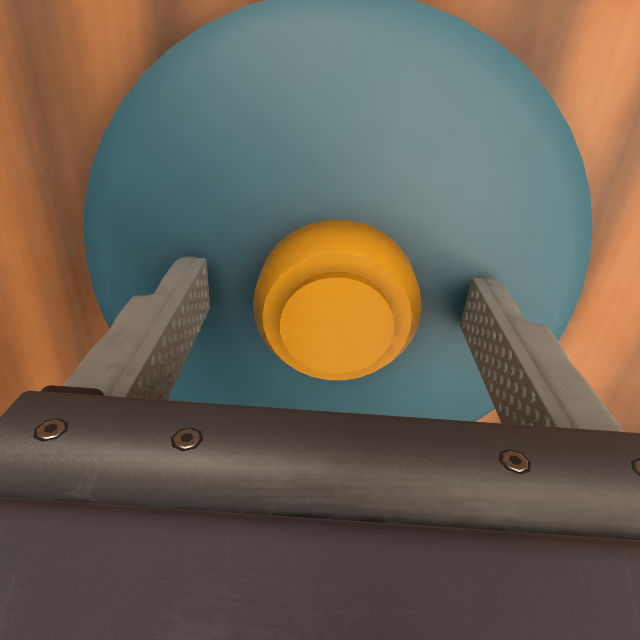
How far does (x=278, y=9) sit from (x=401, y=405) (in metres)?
0.143

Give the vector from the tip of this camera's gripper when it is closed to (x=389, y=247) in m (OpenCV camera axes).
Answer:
(0.015, -0.013, -0.021)

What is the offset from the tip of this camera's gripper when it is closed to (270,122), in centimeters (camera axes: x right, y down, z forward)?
(-2.1, -4.8, -2.8)

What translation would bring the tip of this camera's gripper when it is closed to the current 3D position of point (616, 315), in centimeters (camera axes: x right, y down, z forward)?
(11.4, 0.8, 2.4)

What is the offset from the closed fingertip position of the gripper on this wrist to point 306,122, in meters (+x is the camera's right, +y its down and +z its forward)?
(-0.010, -0.048, -0.029)

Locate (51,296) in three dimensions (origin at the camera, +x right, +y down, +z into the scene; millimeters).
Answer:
(-111, -10, 192)

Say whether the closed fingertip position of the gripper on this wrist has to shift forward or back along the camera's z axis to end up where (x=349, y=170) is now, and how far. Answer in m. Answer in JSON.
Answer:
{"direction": "back", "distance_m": 0.022}

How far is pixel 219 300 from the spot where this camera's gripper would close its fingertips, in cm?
4.3

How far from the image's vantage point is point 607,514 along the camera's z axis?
0.210 ft

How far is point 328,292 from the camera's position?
0.456ft

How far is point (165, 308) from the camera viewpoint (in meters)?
0.128

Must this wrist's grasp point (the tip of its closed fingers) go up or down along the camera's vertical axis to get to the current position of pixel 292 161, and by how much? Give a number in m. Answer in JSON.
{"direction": "up", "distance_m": 0.039}

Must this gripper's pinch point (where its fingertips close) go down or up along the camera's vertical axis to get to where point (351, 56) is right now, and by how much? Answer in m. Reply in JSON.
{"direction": "up", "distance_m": 0.062}

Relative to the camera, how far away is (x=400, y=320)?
14.8cm

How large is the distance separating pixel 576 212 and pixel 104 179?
0.496ft

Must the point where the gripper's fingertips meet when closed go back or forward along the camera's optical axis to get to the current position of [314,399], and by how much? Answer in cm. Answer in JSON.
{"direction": "forward", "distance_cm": 2.7}

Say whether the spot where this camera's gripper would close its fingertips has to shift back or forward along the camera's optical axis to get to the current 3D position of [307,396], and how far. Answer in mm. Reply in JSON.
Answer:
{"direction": "forward", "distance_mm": 26}

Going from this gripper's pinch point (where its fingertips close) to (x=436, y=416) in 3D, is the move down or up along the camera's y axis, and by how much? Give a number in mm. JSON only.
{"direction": "down", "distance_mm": 50}

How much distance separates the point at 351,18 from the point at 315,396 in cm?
13.0

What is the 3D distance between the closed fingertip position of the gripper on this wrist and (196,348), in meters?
0.060
